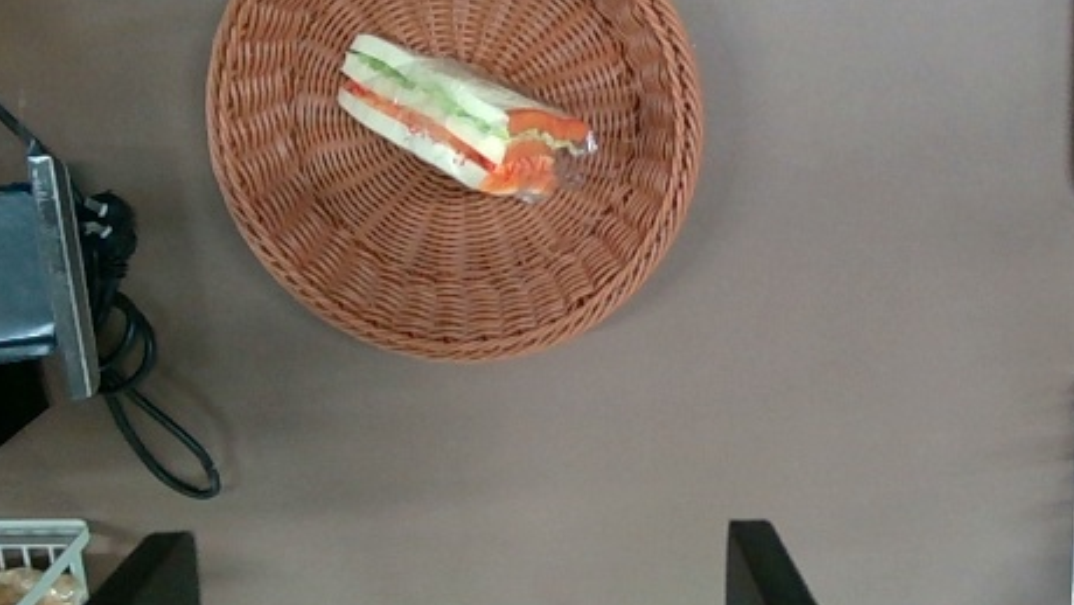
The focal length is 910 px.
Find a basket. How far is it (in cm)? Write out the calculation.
Location: (307, 246)
Edge pixels: (206, 114), (701, 114)
Apparent size = 701 - 206 = 495 px
Real size ≈ 29.6 cm
Depth = focal length * real size / apparent size = 910 * 29.6 / 495 = 54.4 cm
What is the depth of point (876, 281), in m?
0.612
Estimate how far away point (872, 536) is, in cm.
66.3
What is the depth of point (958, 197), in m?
0.596
